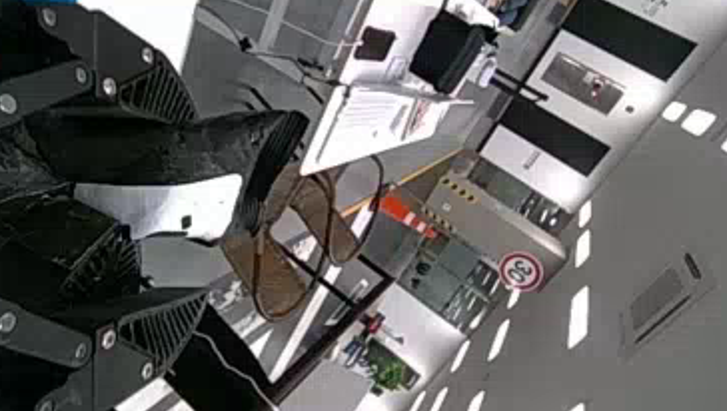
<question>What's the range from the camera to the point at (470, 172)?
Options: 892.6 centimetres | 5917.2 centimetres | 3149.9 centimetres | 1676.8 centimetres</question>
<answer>892.6 centimetres</answer>
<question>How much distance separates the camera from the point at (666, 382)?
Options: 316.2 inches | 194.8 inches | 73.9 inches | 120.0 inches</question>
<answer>120.0 inches</answer>
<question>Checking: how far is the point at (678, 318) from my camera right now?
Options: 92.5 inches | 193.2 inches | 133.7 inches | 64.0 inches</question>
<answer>133.7 inches</answer>
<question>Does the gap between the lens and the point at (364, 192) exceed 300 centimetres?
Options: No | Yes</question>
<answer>Yes</answer>
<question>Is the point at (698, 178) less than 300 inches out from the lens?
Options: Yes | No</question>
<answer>Yes</answer>
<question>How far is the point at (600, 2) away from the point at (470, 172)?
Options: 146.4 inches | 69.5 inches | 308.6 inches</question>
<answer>146.4 inches</answer>
